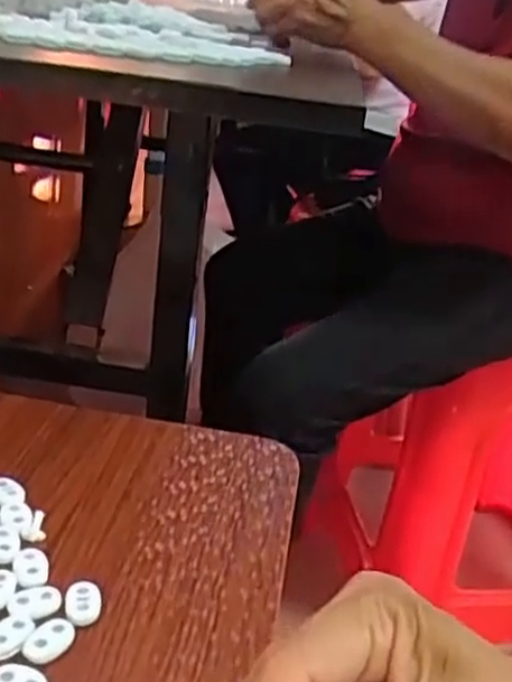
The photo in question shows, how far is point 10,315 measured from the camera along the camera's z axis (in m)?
1.816

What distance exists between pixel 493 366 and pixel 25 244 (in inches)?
49.84

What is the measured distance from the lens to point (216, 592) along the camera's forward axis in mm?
386

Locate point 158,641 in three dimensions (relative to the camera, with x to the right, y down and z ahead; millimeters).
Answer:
(-42, 130, 353)

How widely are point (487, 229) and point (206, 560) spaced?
55.6cm

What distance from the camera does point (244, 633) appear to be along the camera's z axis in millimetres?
364

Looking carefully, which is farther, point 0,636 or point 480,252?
point 480,252

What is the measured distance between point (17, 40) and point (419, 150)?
465mm

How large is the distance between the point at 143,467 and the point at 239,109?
216 millimetres

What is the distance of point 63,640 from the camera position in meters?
0.340

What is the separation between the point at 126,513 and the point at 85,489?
28 mm

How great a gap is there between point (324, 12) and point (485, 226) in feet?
0.922

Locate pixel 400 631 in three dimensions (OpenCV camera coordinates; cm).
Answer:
(4.1, 8.2, 22.9)

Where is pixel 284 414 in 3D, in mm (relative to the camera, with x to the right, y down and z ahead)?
(28, 73, 788)

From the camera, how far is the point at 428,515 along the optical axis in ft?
3.073

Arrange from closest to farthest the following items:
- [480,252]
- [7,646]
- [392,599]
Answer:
[392,599] → [7,646] → [480,252]

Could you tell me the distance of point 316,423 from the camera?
0.797 m

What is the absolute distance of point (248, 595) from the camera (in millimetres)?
386

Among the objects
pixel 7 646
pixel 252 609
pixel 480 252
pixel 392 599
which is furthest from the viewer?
pixel 480 252

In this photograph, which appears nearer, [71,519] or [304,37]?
[71,519]

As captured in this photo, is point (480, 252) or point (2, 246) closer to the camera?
point (480, 252)

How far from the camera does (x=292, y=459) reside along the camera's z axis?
1.636 feet

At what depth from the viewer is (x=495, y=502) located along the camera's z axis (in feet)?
4.379
